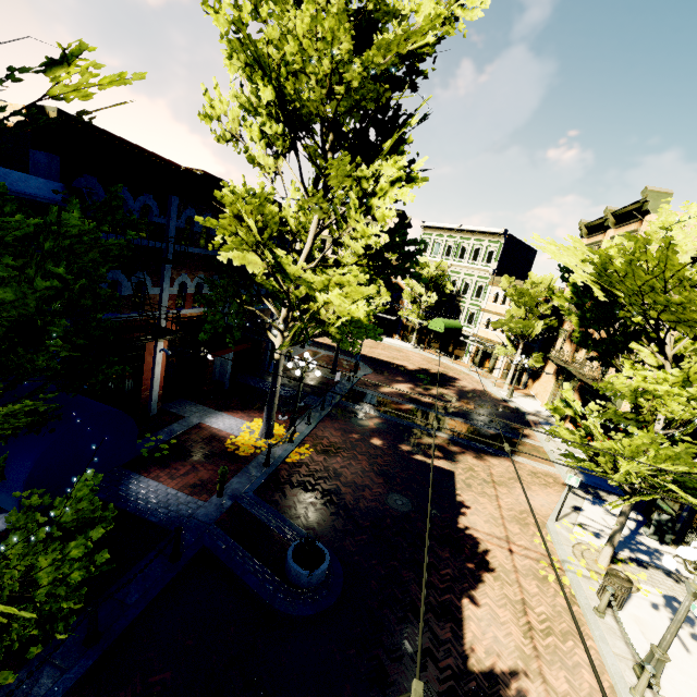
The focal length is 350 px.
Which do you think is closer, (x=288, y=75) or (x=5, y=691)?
(x=5, y=691)

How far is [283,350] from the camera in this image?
511 inches

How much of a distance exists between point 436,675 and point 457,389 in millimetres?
22551

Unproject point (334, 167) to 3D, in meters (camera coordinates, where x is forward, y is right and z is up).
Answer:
(8.84, -0.35, 4.60)

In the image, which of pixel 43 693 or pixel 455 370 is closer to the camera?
pixel 43 693

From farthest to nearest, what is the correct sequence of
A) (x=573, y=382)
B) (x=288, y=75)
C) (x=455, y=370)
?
(x=455, y=370) > (x=573, y=382) > (x=288, y=75)

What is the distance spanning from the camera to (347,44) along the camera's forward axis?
8.75m

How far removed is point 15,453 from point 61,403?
0.94 m

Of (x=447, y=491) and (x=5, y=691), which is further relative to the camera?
(x=447, y=491)

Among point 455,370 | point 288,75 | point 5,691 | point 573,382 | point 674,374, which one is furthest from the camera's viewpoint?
point 455,370

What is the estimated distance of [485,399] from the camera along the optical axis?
27.2 m

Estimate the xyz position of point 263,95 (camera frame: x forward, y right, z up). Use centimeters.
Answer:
(900, -221, 654)

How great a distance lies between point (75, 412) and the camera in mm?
5605

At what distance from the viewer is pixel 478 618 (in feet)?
28.3

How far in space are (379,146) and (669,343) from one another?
411 inches

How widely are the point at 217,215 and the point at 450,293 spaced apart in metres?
30.9

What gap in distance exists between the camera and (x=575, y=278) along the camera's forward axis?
9125 millimetres

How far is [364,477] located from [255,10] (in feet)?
47.2

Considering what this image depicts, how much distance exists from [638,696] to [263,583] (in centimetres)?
840

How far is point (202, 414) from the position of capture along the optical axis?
49.0 feet

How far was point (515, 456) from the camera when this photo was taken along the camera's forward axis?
59.6ft

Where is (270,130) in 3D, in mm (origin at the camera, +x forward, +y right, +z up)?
(9609, -2147, 6021)

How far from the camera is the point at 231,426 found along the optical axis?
14516 mm
